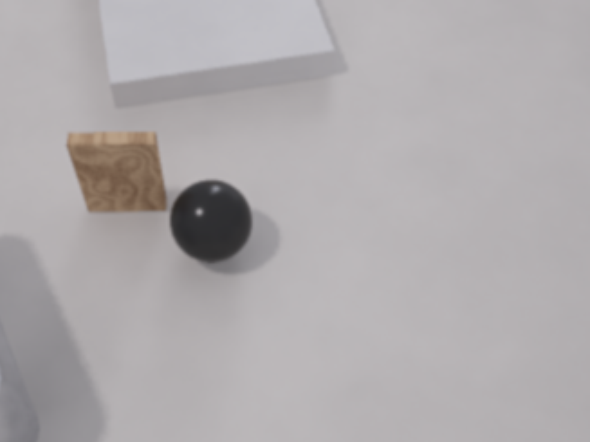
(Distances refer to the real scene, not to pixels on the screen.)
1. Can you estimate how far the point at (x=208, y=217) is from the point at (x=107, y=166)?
Approx. 2.4 inches
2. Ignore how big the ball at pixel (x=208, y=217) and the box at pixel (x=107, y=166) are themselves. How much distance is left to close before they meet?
Approx. 0.5 inches
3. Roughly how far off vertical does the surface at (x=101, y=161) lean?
Approx. 0 degrees
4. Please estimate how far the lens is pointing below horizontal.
Approx. 55 degrees
